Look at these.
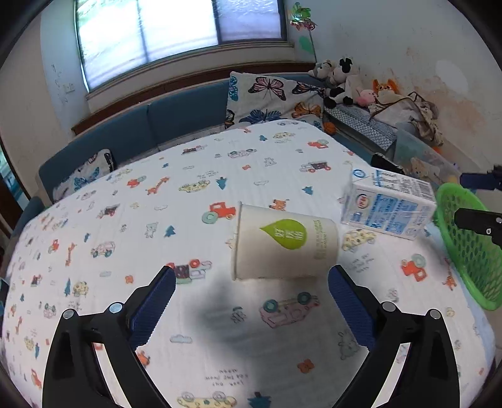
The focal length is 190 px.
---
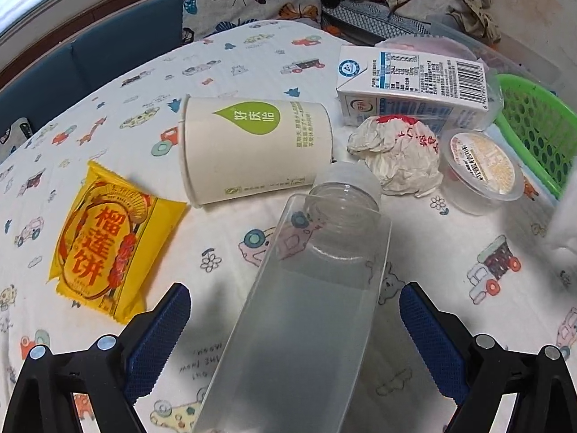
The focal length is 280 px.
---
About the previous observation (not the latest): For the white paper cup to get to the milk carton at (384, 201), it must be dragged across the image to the right.
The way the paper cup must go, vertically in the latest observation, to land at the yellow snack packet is down.
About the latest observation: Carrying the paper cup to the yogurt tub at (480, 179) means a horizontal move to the right in the frame.
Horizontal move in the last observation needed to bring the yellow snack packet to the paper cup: right.
